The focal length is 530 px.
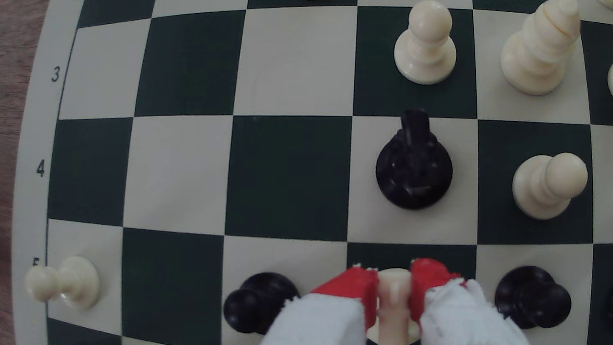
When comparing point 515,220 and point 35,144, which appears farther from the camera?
point 35,144

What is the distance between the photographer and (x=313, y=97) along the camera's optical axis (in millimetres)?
156

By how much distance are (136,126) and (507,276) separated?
0.126 m

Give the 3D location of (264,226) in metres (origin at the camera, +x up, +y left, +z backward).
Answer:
(-0.016, 0.012, -0.153)

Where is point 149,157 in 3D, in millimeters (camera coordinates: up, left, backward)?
(5, 52, -163)

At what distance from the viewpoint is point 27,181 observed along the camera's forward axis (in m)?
0.173

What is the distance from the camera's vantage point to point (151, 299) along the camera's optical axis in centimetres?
15.5

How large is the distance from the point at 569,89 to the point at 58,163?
17.7 cm

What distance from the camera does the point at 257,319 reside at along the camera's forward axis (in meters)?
0.123

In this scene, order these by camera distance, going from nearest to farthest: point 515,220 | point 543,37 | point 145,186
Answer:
1. point 543,37
2. point 515,220
3. point 145,186

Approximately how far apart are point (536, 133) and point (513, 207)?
2.4 centimetres

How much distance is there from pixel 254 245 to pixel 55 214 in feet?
0.261

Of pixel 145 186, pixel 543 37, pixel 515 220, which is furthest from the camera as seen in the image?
pixel 145 186

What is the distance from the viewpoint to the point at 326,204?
150 millimetres

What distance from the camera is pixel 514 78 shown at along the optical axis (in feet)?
0.467

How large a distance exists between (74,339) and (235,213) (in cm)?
8.0

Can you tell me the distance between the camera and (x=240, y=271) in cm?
15.2

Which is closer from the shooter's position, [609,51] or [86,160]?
[609,51]

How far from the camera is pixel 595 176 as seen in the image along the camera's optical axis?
0.451 feet

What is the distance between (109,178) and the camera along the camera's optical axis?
6.49 inches

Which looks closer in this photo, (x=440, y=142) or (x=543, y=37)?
(x=543, y=37)

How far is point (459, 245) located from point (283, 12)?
9.2 cm

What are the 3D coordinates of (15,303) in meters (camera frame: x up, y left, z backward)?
(-0.052, 0.119, -0.166)
